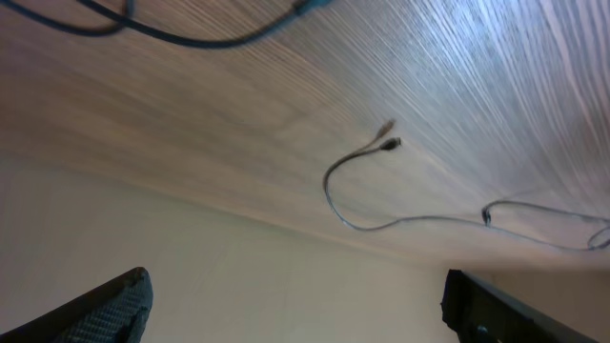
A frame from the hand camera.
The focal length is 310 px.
Input: camera to the surface at (201, 179) longer than camera to the surface at (137, 293)?
A. Yes
B. No
Output: A.
Input: Can you tell if the surface at (413, 278) is closer to the camera than the surface at (50, 55)?
A. No
B. Yes
Output: A.
Input: Depth of the surface at (456, 111) from the viewer?
A. 20.8 inches
B. 44.3 inches
C. 9.8 inches
Output: C.
Input: What distance separates the surface at (158, 257) from the camera?
A. 2.1 inches
B. 9.2 inches
C. 19.2 inches
D. 4.4 inches
Output: C.
